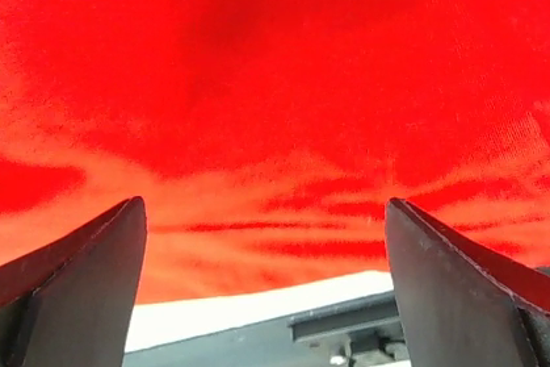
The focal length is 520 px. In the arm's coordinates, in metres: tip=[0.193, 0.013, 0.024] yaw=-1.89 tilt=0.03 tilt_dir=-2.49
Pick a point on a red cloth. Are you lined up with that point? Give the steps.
Red cloth: pixel (268, 29)
Spot straight below the gripper: (262, 149)
Error right in the image ≈ 0.002 m
Error up in the image ≈ 0.047 m
Image right, in the arm's axes = (cos(yaw), sin(yaw)) = (cos(-1.89), sin(-1.89)) = (-0.314, -0.949)
Image up, in the arm's axes = (-sin(yaw), cos(yaw)) = (0.949, -0.314)
Move = error right * image right + error up * image up = 0.002 * (-0.314, -0.949) + 0.047 * (0.949, -0.314) = (0.044, -0.017) m
New position = tip + move = (0.193, 0.013) + (0.044, -0.017) = (0.237, -0.004) m
Distance to move = sqrt(0.044^2 + (-0.017)^2) = 0.047 m
Lined up (within 0.02 m)? 0.047 >= 0.02, so no
